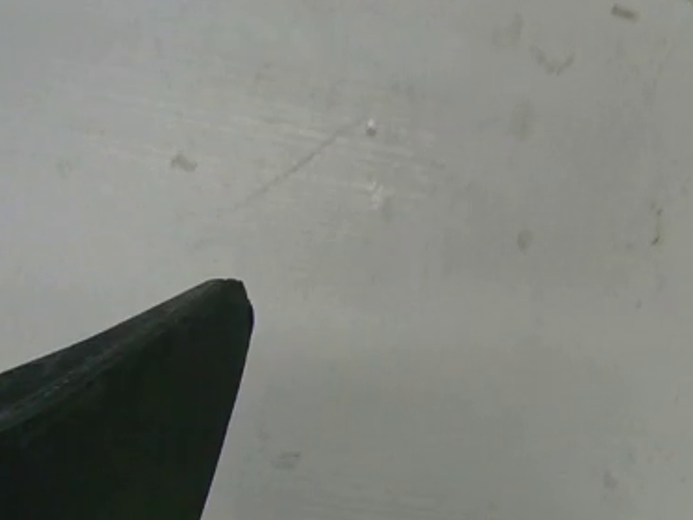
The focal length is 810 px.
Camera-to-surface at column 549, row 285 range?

Approximately 33.2 cm.

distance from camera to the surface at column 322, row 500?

32.6 cm, roughly.

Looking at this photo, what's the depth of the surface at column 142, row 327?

About 12.5 cm.

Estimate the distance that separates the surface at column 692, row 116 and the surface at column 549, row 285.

It comes to 10.2 cm.

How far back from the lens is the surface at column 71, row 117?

Its depth is about 32.0 cm.

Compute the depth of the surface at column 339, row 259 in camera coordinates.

Depth: 32.6 cm.

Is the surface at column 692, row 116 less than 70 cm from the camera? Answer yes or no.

Yes

